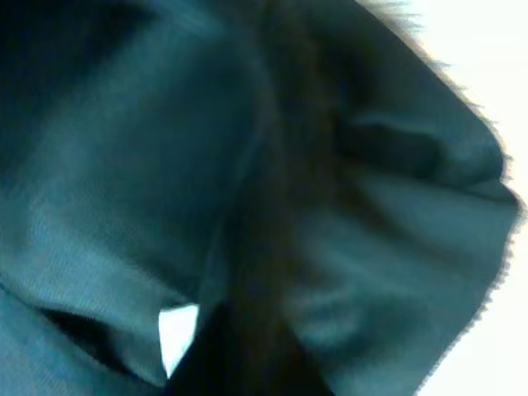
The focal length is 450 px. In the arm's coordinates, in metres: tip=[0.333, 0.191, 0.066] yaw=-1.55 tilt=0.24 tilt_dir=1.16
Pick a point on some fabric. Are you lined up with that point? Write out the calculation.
Fabric: pixel (133, 133)
Going straight down, the gripper lands at: (276, 233)
Error right in the picture ≈ -0.045 m
Error up in the picture ≈ 0.026 m
Picture right, in the arm's axes = (cos(yaw), sin(yaw)) = (cos(-1.55), sin(-1.55)) = (0.021, -1.000)
Picture up, in the arm's axes = (-sin(yaw), cos(yaw)) = (1.000, 0.021)
Move = error right × picture right + error up × picture up = -0.045 × (0.021, -1.000) + 0.026 × (1.000, 0.021) = (0.025, 0.046) m
Target = tip + move = (0.333, 0.191) + (0.025, 0.046) = (0.358, 0.237) m
Distance to move = √(0.025² + 0.046²) = 0.052 m
Lined up (within 0.02 m)? 0.052 ≥ 0.02, so no
